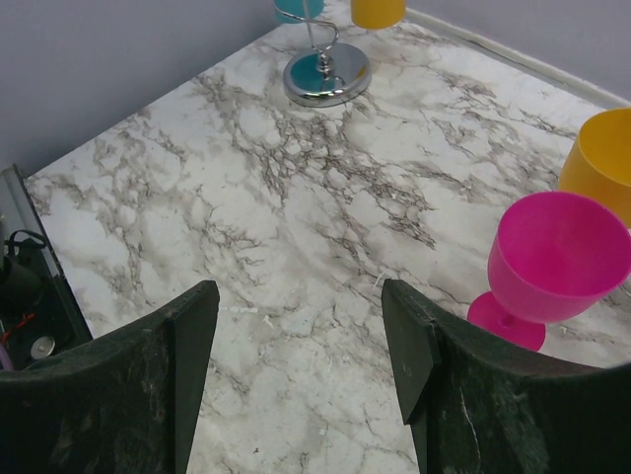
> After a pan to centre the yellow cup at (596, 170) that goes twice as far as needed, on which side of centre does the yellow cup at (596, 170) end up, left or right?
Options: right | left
left
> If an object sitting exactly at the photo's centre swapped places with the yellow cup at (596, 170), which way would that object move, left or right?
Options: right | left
right
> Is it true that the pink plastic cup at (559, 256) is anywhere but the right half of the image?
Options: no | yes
no
